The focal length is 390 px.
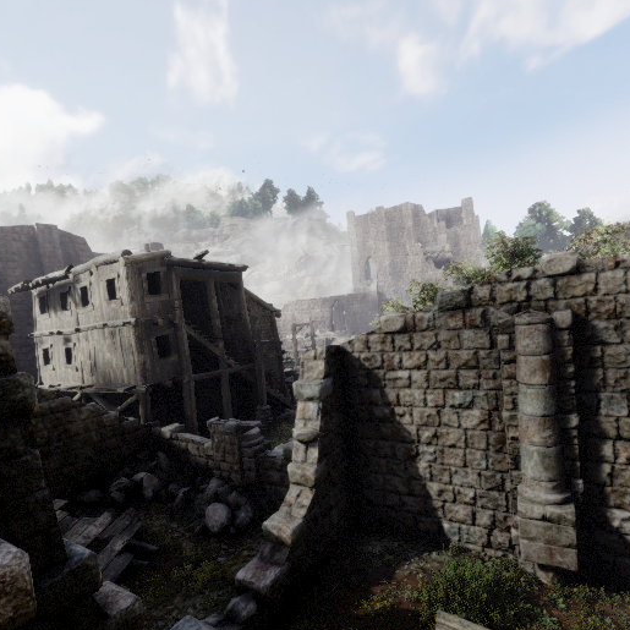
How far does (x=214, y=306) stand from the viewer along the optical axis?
65.3ft

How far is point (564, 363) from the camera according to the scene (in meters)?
7.94

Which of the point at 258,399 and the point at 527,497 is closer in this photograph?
the point at 527,497

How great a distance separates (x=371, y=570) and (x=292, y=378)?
996 inches

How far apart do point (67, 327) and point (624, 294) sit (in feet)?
71.1

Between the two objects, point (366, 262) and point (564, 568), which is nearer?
point (564, 568)

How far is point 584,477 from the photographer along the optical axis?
8.08 metres

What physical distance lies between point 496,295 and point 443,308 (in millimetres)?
1133

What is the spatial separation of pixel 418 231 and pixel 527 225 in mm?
25145

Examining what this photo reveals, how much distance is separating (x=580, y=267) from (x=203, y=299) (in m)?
18.4

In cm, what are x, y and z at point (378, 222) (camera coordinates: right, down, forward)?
(1054, -1535, 6703)

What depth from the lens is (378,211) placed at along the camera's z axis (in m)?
67.0

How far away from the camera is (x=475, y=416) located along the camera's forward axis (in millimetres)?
9123

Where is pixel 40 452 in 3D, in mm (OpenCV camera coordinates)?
(-8943, 4478, 12183)

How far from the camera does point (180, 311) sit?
711 inches

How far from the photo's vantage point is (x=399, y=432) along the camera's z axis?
10.1 metres

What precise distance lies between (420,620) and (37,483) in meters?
7.06

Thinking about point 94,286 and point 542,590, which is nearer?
point 542,590

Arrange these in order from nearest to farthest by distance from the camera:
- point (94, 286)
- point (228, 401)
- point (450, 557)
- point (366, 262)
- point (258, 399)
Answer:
point (450, 557) → point (94, 286) → point (228, 401) → point (258, 399) → point (366, 262)

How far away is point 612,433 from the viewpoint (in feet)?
25.7

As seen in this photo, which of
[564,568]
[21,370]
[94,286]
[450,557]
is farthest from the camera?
[21,370]

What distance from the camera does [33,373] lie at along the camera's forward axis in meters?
26.0

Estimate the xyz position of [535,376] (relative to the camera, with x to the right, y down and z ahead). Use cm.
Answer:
(439, 124, 793)
